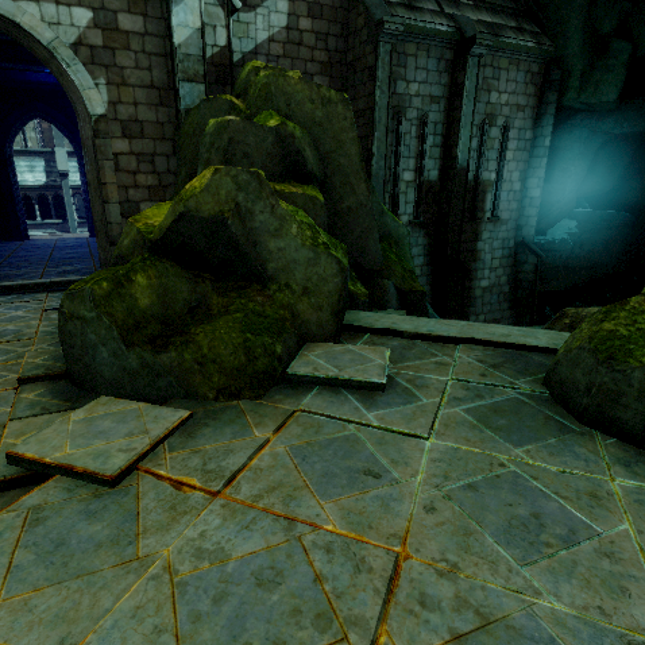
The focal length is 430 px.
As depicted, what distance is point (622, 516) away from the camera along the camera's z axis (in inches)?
111

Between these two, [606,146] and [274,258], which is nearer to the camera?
[274,258]

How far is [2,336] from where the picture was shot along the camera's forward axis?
20.1ft

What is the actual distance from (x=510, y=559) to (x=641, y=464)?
163 cm

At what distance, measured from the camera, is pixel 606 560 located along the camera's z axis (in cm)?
246

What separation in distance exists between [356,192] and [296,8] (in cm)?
667

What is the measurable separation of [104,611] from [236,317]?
3.22 metres

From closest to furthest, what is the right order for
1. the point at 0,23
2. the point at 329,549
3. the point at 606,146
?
1. the point at 329,549
2. the point at 0,23
3. the point at 606,146

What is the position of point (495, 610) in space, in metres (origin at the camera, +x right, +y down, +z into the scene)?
(0.83, 1.41, 2.11)

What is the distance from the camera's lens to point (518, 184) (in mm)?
16098

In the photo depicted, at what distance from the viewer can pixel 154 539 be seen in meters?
2.43

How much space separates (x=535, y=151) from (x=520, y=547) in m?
16.4

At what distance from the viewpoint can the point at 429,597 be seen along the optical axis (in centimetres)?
216

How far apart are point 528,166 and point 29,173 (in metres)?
29.9

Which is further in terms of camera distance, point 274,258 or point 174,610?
point 274,258

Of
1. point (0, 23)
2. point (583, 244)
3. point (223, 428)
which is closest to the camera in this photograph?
point (223, 428)

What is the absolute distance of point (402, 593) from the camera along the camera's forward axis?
2.17 metres

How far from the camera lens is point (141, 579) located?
2133mm

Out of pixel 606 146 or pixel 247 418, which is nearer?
pixel 247 418

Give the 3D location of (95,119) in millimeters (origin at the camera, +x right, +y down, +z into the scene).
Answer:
(-4778, -4216, 8875)

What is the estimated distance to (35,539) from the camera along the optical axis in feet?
7.82

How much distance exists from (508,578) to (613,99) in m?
17.1

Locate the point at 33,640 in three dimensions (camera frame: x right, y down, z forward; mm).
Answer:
(-1331, 1460, 1821)
